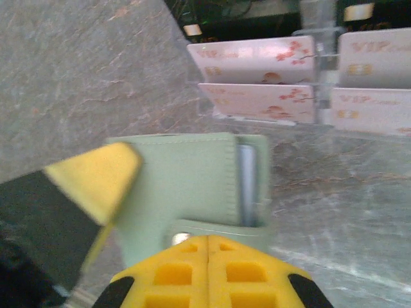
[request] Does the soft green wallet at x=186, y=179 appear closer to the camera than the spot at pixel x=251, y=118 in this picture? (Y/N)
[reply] Y
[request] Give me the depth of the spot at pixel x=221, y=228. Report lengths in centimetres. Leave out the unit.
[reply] 11.3
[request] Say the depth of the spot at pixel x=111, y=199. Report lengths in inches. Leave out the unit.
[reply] 4.6
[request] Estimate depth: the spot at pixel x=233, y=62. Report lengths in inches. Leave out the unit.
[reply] 7.0
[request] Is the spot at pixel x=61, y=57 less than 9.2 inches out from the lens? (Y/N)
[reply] N
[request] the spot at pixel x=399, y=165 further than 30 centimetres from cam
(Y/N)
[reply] N
